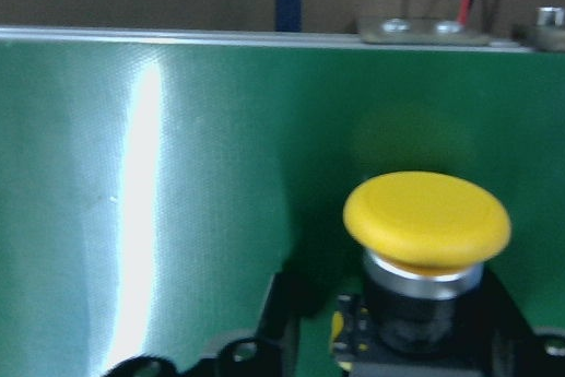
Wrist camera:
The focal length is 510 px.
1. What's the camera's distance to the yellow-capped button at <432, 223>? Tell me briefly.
The z-distance from the camera to the yellow-capped button at <432, 223> is 11.6 centimeters.
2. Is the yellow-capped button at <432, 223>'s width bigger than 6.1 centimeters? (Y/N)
N
